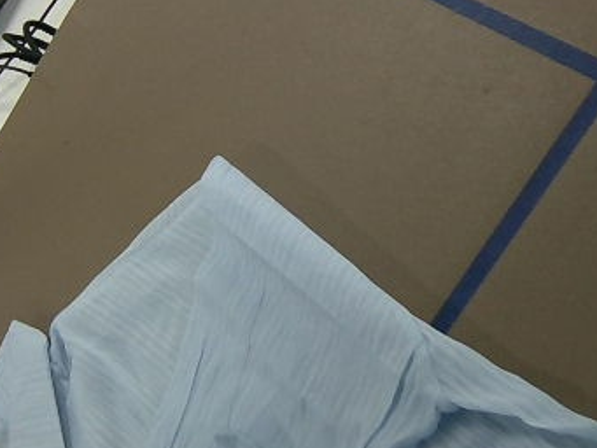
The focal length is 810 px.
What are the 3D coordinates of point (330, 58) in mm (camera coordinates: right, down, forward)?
(19, -98, 476)

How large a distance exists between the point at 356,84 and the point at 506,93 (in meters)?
0.09

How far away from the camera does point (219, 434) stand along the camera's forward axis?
450mm

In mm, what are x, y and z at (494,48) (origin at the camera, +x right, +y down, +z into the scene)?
(101, -91, 417)

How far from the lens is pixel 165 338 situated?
1.621 ft

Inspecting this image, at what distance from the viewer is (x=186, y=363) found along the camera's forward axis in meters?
0.48

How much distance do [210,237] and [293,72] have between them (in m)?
0.11

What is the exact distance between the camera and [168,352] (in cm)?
49.0

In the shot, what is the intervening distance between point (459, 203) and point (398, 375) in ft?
0.30

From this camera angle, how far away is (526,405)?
36.3cm

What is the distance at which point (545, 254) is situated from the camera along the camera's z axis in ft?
1.24

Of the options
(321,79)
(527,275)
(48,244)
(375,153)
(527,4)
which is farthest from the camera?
(48,244)

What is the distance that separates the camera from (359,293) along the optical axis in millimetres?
417

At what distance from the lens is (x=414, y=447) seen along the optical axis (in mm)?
393

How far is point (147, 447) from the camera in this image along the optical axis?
48.0cm

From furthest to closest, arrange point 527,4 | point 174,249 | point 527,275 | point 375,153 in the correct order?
point 174,249 > point 375,153 > point 527,4 > point 527,275

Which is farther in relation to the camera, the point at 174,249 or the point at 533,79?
the point at 174,249

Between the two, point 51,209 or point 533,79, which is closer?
point 533,79

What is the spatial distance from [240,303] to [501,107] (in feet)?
0.59

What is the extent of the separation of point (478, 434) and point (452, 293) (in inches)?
2.68

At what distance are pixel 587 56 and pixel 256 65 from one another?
203mm

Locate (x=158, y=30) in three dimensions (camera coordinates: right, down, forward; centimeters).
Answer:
(-9.9, -13.6, 56.5)

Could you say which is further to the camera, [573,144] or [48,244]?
[48,244]
